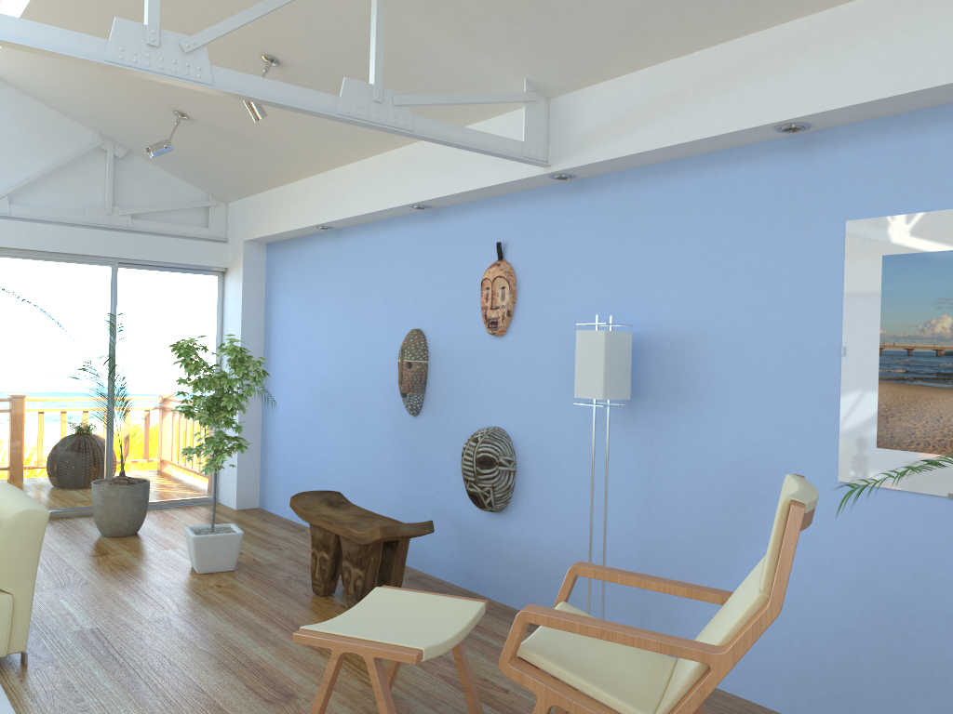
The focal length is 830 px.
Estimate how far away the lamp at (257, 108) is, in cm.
441.1
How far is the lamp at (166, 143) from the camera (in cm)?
549.2
